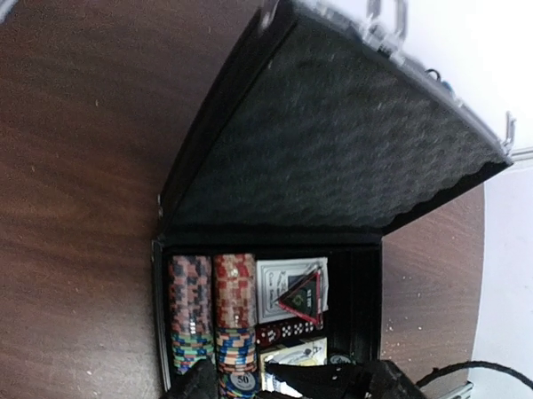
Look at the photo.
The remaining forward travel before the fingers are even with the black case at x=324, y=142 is 4.7 inches.
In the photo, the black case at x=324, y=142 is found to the right of the gripper.
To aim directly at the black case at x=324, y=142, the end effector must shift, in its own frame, up.
